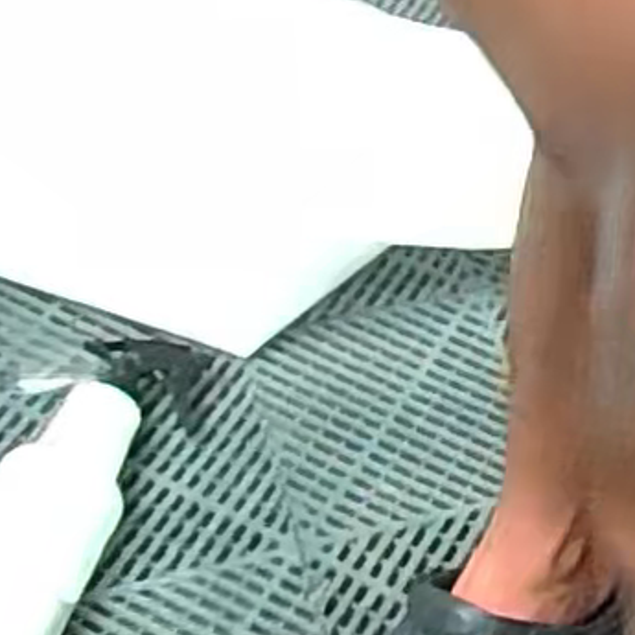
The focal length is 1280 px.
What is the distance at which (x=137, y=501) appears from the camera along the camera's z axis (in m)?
0.910

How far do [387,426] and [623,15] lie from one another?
78.0cm

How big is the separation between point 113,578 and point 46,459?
101 millimetres

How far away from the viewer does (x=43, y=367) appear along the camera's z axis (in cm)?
100.3

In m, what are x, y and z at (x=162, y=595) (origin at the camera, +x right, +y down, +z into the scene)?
(-0.106, 0.192, 0.877)

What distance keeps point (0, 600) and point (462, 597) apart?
0.300 meters

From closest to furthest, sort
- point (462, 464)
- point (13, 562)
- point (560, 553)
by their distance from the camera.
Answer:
point (560, 553) < point (13, 562) < point (462, 464)

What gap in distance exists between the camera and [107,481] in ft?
2.966

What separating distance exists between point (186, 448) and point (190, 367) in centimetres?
6.9

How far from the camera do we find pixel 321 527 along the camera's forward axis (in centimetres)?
91.4

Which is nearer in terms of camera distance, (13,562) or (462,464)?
(13,562)

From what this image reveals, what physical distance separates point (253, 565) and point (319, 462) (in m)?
0.095

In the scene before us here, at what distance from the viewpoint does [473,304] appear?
1.034 metres

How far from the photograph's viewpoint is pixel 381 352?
1008 millimetres

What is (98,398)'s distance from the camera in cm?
95.9

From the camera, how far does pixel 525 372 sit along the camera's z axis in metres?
0.669

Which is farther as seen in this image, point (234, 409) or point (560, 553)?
point (234, 409)

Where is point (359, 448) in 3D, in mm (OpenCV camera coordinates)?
(31, 98, 949)

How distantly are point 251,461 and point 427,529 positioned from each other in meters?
0.141

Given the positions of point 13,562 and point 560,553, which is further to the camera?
point 13,562

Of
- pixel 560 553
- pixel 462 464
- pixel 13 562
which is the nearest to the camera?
pixel 560 553

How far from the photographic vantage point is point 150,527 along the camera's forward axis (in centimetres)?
90.6

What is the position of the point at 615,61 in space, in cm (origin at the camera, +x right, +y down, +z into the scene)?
(4.4, -3.8, 19.0)
